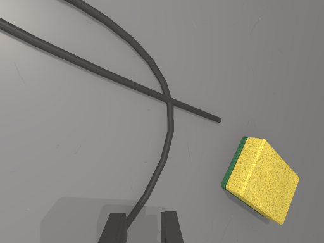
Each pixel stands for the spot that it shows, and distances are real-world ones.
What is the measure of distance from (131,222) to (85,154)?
71mm

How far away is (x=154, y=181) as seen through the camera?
17.4 centimetres

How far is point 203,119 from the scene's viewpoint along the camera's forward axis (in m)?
0.209

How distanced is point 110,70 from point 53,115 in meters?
0.054

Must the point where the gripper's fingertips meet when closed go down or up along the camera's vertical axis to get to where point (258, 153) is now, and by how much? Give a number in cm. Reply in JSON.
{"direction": "up", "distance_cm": 2.8}

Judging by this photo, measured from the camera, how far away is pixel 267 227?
0.943 ft

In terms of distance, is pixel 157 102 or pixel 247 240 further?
pixel 247 240

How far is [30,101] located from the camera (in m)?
0.128

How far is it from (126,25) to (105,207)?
15.0 cm

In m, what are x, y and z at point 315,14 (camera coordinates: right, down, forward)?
(0.258, -0.179, 0.326)

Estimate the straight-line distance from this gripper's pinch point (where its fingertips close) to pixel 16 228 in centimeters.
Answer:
8.6

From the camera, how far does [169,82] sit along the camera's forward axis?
0.183 meters

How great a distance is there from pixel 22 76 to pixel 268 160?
247mm

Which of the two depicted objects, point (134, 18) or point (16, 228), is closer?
point (16, 228)

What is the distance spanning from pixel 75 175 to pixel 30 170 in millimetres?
28

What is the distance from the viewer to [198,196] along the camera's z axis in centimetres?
21.2

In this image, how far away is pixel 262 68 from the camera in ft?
0.848

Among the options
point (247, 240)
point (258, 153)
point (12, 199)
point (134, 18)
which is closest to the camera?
point (12, 199)

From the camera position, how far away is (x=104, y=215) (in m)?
0.159

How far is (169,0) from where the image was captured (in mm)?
179

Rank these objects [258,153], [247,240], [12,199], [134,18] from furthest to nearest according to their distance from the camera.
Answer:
[247,240]
[258,153]
[134,18]
[12,199]

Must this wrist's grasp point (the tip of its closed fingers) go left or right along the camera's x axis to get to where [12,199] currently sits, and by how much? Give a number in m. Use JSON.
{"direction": "left", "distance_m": 0.086}

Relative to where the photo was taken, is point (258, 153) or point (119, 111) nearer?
point (119, 111)

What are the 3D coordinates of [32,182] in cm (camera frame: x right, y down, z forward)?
(-8.8, 4.1, 13.1)

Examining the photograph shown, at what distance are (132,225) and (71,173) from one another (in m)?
0.074

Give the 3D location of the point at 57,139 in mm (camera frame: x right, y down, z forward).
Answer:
(-74, 13, 138)

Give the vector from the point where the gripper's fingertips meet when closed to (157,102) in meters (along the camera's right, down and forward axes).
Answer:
(0.008, -0.081, 0.058)
